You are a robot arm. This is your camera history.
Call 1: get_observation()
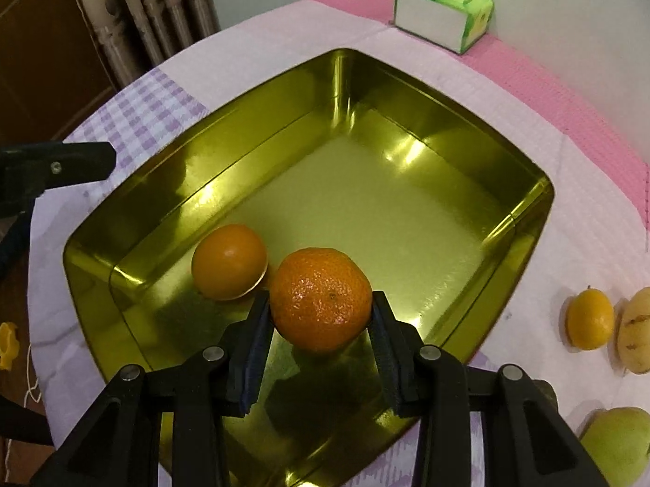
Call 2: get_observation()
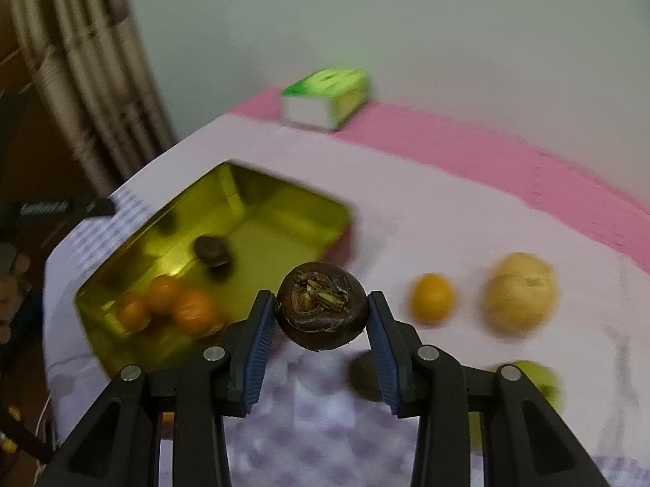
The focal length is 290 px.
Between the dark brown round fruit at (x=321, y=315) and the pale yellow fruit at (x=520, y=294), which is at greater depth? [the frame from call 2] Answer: The pale yellow fruit is deeper.
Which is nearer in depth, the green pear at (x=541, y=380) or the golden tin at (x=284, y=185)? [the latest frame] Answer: That's the green pear.
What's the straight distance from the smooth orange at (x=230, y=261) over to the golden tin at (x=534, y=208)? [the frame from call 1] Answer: Close to 17.0 cm.
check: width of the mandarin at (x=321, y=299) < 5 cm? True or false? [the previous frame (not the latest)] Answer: True
